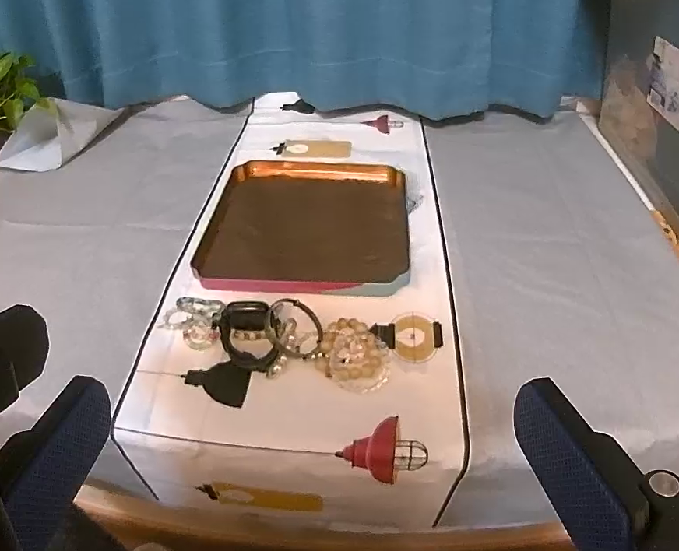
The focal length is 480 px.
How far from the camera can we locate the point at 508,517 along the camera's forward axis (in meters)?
0.450

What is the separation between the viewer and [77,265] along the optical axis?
56.1cm

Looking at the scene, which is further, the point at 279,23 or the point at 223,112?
the point at 223,112

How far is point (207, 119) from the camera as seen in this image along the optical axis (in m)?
0.858

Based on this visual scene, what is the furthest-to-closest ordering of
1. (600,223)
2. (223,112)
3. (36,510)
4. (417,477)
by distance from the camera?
1. (223,112)
2. (600,223)
3. (417,477)
4. (36,510)

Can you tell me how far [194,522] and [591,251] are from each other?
740 mm

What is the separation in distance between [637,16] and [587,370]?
56.4 cm

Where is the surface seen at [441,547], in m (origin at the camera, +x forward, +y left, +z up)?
(0.765, -0.193, -0.501)

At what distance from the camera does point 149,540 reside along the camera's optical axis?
754 millimetres

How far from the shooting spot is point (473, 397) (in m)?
0.423

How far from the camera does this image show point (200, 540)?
770 mm

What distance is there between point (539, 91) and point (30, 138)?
948mm

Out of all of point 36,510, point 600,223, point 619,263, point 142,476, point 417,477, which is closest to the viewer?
point 36,510

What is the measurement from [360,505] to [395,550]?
0.438 m

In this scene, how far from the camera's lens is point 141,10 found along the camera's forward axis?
73.8cm

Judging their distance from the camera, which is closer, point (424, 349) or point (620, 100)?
point (424, 349)

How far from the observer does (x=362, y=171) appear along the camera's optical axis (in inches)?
27.17

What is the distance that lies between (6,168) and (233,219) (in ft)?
1.777

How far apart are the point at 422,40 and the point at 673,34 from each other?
0.403 metres

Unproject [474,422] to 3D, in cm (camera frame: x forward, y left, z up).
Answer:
(40.2, -12.1, -13.2)

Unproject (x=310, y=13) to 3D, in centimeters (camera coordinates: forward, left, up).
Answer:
(69.5, 4.3, 42.5)

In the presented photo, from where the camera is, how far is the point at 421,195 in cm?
65.8

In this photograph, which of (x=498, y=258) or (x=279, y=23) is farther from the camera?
(x=279, y=23)
